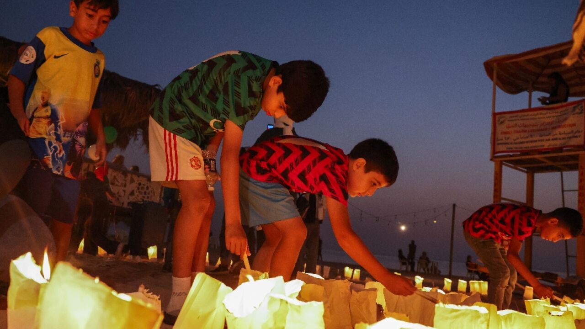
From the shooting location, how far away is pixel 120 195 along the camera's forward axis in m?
11.4

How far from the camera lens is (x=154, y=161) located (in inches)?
98.7

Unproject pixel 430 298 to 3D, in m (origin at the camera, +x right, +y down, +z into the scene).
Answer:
(0.71, 0.69, 2.28)

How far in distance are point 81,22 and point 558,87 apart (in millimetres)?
10094

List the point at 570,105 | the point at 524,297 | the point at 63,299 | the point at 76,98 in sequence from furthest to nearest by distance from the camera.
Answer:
the point at 570,105, the point at 524,297, the point at 76,98, the point at 63,299

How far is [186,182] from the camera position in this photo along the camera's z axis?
2420 millimetres

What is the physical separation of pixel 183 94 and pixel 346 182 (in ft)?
3.62

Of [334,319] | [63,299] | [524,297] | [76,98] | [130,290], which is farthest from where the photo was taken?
[524,297]

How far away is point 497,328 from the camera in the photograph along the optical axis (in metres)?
1.75

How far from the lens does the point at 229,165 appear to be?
232 centimetres

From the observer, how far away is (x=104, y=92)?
880 centimetres

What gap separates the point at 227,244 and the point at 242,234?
10 cm

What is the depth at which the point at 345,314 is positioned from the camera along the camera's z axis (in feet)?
7.07

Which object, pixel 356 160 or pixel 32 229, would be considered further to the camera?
pixel 356 160

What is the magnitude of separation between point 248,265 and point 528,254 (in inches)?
380

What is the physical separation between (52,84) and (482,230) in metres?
4.34

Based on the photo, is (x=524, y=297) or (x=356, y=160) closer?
(x=356, y=160)

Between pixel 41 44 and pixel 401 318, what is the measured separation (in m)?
2.35

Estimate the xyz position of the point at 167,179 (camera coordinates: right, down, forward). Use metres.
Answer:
(-0.69, 0.08, 2.42)

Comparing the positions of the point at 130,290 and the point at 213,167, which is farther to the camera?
the point at 130,290

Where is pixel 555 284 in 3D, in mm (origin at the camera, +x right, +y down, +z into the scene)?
(4615, 2109, 7742)

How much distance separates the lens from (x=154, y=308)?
0.90 metres

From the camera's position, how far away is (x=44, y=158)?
7.88ft
